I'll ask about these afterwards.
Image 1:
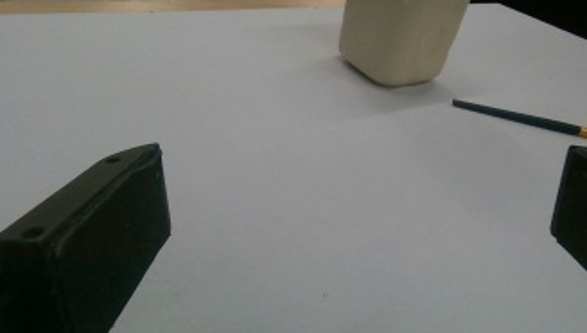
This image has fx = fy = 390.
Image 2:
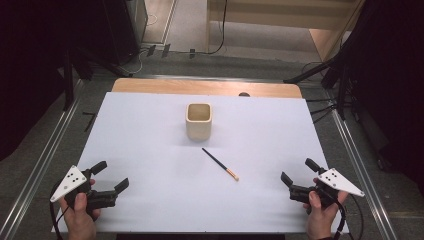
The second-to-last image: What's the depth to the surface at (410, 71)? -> 32.4 centimeters
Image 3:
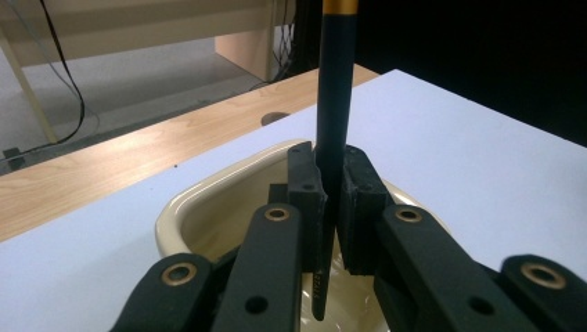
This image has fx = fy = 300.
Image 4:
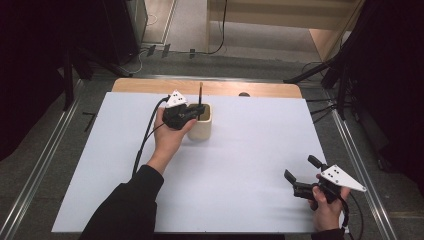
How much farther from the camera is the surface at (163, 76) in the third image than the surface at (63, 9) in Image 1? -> 140.1 centimeters
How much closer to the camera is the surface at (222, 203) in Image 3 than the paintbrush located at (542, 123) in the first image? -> 19.4 centimeters
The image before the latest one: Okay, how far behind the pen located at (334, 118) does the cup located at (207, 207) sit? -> 2.9 centimeters
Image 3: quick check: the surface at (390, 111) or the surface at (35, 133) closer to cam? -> the surface at (390, 111)
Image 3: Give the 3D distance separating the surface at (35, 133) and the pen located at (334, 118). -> 166.4 centimeters
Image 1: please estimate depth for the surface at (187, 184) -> 21.1 centimeters
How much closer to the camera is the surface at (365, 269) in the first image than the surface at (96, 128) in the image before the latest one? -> 120.7 centimeters
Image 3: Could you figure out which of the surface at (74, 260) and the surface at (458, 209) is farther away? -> the surface at (458, 209)
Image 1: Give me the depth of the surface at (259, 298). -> 16.6 centimeters
